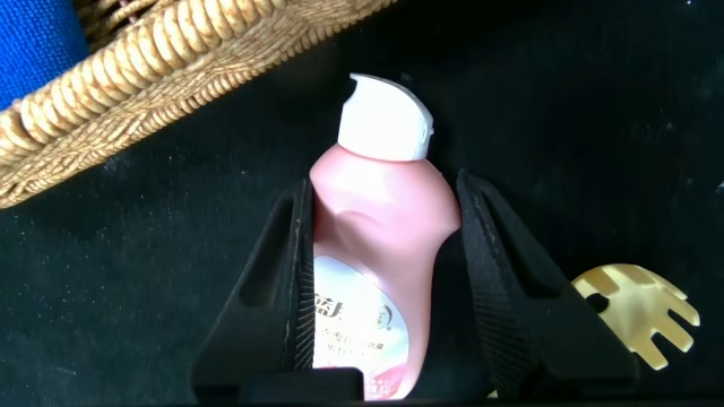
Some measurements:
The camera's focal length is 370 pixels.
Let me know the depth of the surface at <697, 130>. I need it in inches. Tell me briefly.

Maybe 4.4 inches.

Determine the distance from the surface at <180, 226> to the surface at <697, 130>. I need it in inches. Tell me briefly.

~7.4 inches

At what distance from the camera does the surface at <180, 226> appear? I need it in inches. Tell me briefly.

About 6.1 inches from the camera.

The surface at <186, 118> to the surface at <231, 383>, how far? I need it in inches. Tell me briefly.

roughly 4.2 inches

